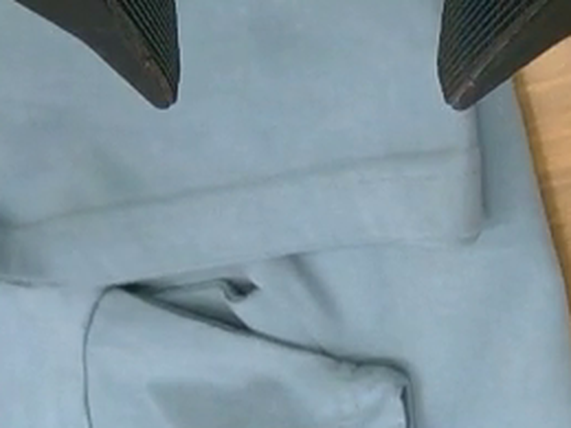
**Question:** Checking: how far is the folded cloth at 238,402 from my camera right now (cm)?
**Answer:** 30.5 cm.

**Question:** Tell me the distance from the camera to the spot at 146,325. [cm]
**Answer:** 31.6 cm.

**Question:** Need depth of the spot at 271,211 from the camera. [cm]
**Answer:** 26.9 cm.

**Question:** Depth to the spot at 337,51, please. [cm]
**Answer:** 24.0 cm.

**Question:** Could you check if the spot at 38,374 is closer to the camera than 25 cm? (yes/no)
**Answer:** No.

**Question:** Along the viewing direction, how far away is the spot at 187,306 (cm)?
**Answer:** 31.2 cm.

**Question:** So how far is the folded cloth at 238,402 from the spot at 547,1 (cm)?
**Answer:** 23.3 cm.

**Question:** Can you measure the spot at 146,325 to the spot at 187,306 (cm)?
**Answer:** 1.8 cm.

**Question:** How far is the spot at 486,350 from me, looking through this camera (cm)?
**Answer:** 25.8 cm.

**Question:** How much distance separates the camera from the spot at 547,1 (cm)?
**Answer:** 9.6 cm.

